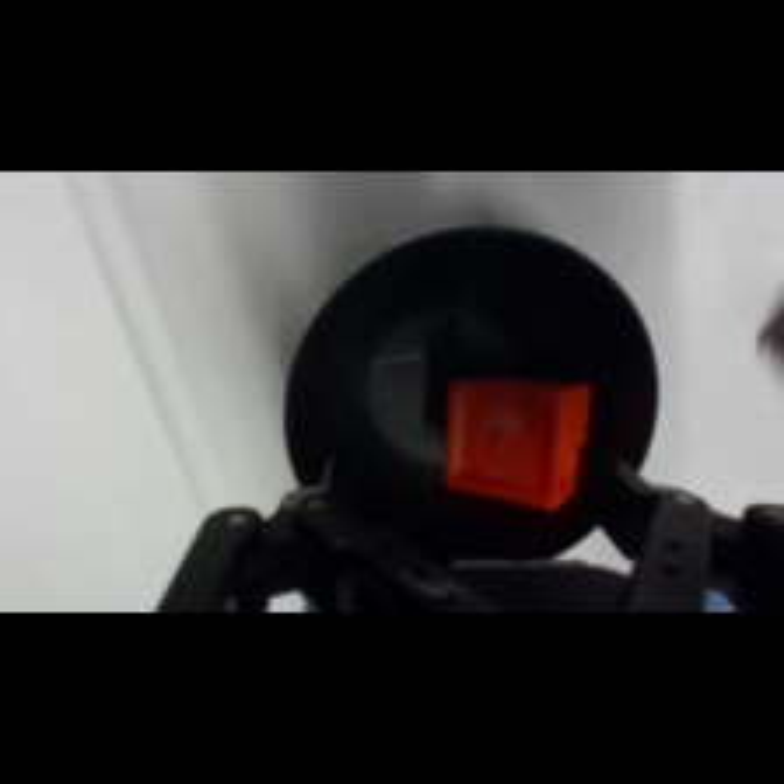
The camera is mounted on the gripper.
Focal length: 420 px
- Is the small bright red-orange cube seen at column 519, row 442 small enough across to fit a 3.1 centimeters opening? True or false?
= false
